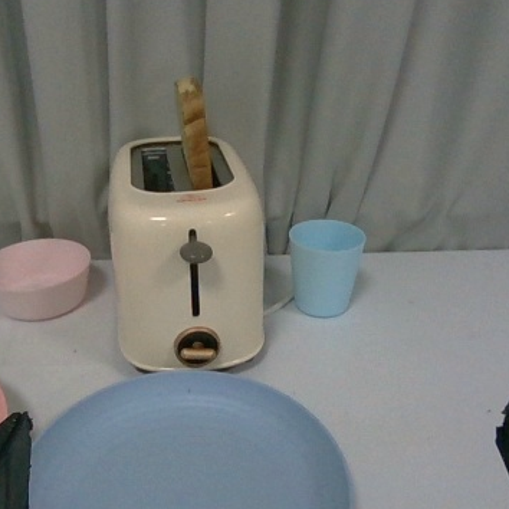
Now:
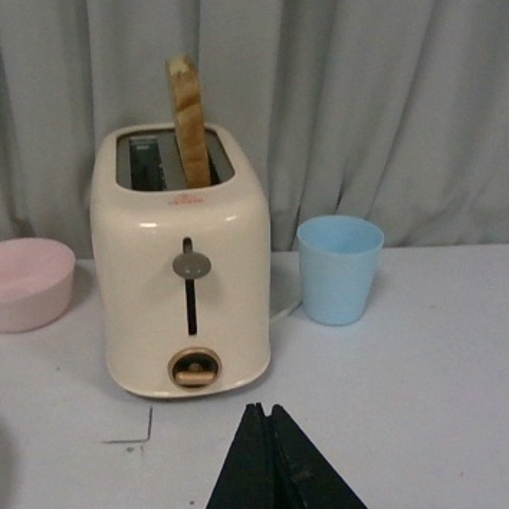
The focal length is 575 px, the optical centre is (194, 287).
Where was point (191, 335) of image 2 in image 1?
[195, 316]
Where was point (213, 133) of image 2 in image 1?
[215, 145]
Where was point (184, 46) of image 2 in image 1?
[191, 69]
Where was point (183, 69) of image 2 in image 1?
[190, 89]
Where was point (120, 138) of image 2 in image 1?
[133, 149]
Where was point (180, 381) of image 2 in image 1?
[184, 357]
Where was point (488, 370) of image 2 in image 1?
[457, 355]
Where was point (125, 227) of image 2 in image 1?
[138, 221]
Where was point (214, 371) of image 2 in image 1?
[214, 349]
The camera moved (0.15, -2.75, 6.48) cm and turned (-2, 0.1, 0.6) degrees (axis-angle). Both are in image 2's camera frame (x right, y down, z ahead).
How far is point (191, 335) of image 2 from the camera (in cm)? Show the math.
In image 1: (195, 316)
Lens distortion: small
Corrected for the turn = (195, 316) rotated by (2, -0.1, -0.6) degrees = (194, 296)
Disparity in y = 296 − 335 = -39 px
Pixels from centre = 296 − 287 = 9 px
Depth = (focal length × move down − pixels from centre × move ahead) / disparity = (575 × (-2.75) − 9 × 6.48) / (-39) = (-1581.25 − 58.32) / (-39) = -1639.57 / (-39) = 42.0 cm
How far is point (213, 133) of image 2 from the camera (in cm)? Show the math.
In image 1: (215, 145)
Lens distortion: small
Corrected for the turn = (215, 145) rotated by (2, -0.1, -0.6) degrees = (213, 123)
Disparity in y = 123 − 133 = -10 px
Pixels from centre = 123 − 287 = -164 px
Depth = (focal length × move down − pixels from centre × move ahead) / disparity = (575 × (-2.75) − (-164) × 6.48) / (-10) = (-1581.25 − (-1062.72)) / (-10) = -518.53 / (-10) = 51.9 cm
